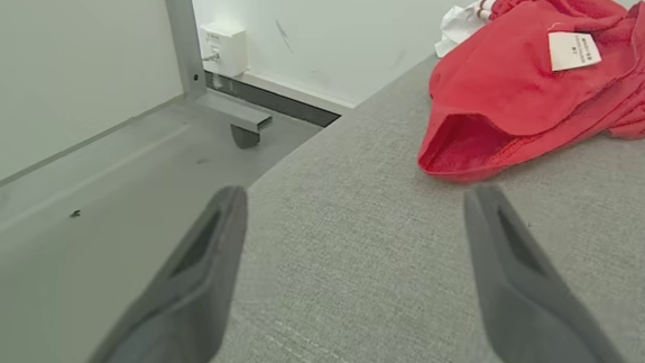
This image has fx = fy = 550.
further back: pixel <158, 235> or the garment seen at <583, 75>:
Pixel <158, 235>.
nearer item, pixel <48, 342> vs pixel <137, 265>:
Pixel <48, 342>.
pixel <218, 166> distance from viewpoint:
98 cm.
